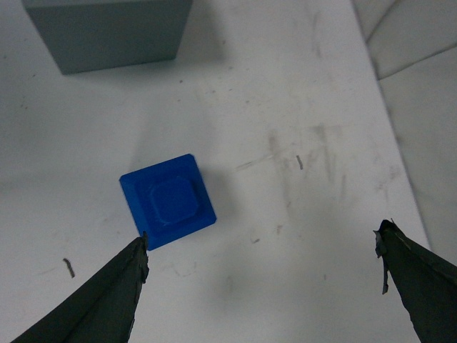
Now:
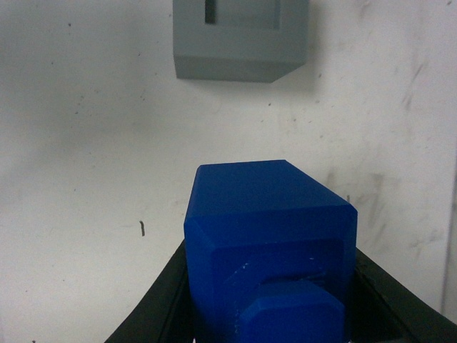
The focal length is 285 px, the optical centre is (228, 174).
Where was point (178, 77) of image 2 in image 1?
[64, 73]
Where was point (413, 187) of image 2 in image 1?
[355, 130]
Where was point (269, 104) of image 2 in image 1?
[181, 81]
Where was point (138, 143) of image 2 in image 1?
[34, 161]
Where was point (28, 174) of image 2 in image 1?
out of view
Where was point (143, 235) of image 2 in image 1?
[72, 276]
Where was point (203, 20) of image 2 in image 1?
out of view
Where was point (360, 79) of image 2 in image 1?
[264, 38]
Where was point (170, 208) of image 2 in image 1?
[100, 229]
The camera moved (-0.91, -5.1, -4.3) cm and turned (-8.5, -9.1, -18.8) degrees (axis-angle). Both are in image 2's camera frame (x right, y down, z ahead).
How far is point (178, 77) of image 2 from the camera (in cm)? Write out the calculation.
Same point in image 1: (64, 73)
Lens distortion: small
With the camera's turn undone = (64, 73) rotated by (8.5, 9.1, 18.8) degrees = (156, -10)
Shift in y = -10 - 77 = -87 px
Pixels from centre = -10 - 174 = -184 px
Depth = (focal length * move down - pixels from centre * move ahead) / shift = (285 * (-5.1) - (-184) * (-4.3)) / (-87) = (-1453.5 - 791.2) / (-87) = -2244.7 / (-87) = 25.8 cm
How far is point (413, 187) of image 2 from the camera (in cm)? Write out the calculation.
Same point in image 1: (355, 130)
Lens distortion: small
With the camera's turn undone = (355, 130) rotated by (8.5, 9.1, 18.8) degrees = (433, 137)
Shift in y = 137 - 187 = -50 px
Pixels from centre = 137 - 174 = -37 px
Depth = (focal length * move down - pixels from centre * move ahead) / shift = (285 * (-5.1) - (-37) * (-4.3)) / (-50) = (-1453.5 - 159.1) / (-50) = -1612.6 / (-50) = 32.3 cm
